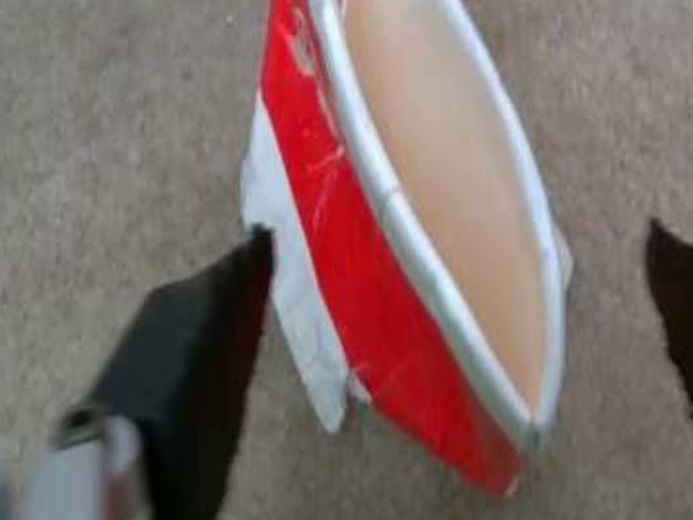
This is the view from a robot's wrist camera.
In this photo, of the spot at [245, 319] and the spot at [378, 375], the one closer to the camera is the spot at [245, 319].
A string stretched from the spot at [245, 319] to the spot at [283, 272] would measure 6cm.
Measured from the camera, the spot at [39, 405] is 20cm away.
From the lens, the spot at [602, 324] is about 16cm away.
